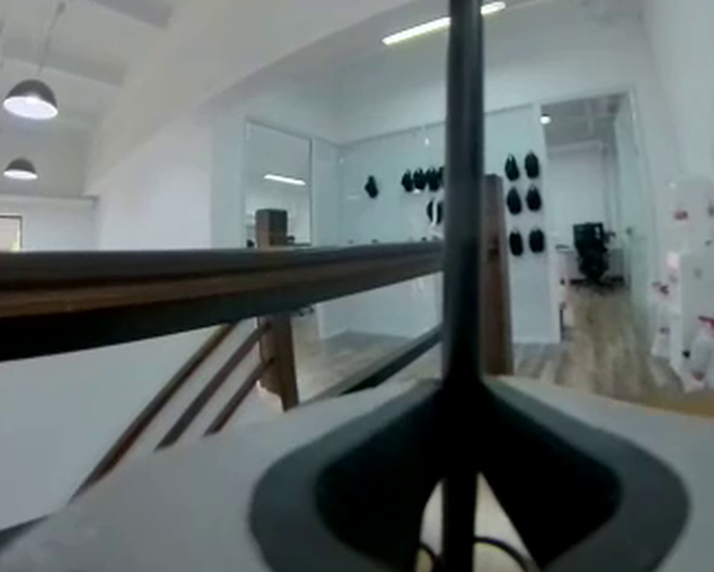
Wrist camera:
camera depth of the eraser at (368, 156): not in the image
the lamp stem at (462, 163) distance from viewpoint: 0.07 meters
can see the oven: no
